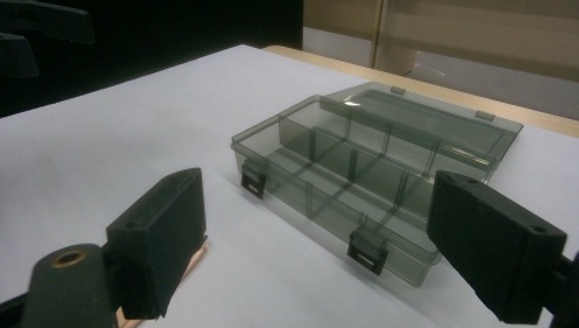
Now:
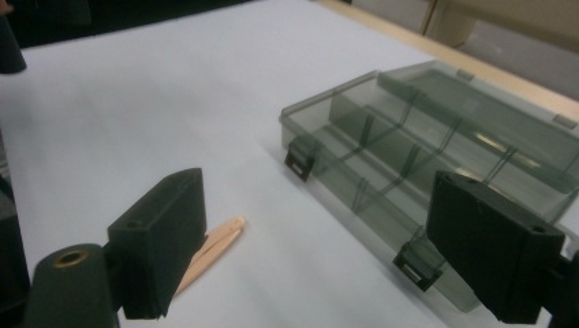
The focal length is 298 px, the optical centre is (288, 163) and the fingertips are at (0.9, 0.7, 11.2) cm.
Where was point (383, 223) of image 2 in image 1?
[333, 220]
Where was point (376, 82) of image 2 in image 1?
[318, 105]
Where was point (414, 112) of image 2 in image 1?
[354, 125]
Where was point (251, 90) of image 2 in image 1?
[207, 129]
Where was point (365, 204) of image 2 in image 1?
[319, 209]
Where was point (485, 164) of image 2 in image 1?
[420, 159]
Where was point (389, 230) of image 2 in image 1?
[342, 227]
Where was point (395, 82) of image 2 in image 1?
[335, 103]
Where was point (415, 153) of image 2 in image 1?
[356, 157]
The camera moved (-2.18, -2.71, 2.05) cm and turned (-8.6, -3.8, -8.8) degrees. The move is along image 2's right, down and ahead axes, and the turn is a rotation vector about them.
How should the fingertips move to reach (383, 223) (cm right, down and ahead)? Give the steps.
In image 1: (333, 220)
Lens distortion: small
Corrected for the turn = (333, 220) rotated by (8.6, 3.8, 8.8) degrees = (347, 183)
Disparity in y = 183 - 223 = -40 px
Pixels from centre = 183 - 163 = 20 px
Depth = (focal length × move down - pixels from centre × move ahead) / disparity = (298 × (-2.71) - 20 × 2.05) / (-40) = (-807.58 - 41) / (-40) = -848.58 / (-40) = 21.2 cm
Right of the camera = (x - centre x) × depth / focal length = (383 - 288) × 21.2 / 298 = 6.8 cm
Down from the camera = (y - centre y) × depth / focal length = (223 - 163) × 21.2 / 298 = 4.3 cm
From the fingertips = (right, down, depth) - fingertips = (6.8, 4.3, 21.2) - (0.9, 0.7, 11.2) = (5.9, 3.6, 10.0) cm
Would the fingertips close on that exact spot? no
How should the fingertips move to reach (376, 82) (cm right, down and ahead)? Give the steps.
In image 1: (318, 105)
Lens distortion: small
Corrected for the turn = (318, 105) rotated by (8.6, 3.8, 8.8) degrees = (352, 63)
Disparity in x = 352 - 376 = -24 px
Pixels from centre = 352 - 288 = 64 px
Depth = (focal length × move right - pixels from centre × move ahead) / disparity = (298 × (-2.18) - 64 × 2.05) / (-24) = (-649.64 - 131.2) / (-24) = -780.84 / (-24) = 32.5 cm
Right of the camera = (x - centre x) × depth / focal length = (376 - 288) × 32.5 / 298 = 9.6 cm
Down from the camera = (y - centre y) × depth / focal length = (82 - 163) × 32.5 / 298 = -8.8 cm
From the fingertips = (right, down, depth) - fingertips = (9.6, -8.8, 32.5) - (0.9, 0.7, 11.2) = (8.7, -9.5, 21.3) cm
Would the fingertips close on that exact spot? no
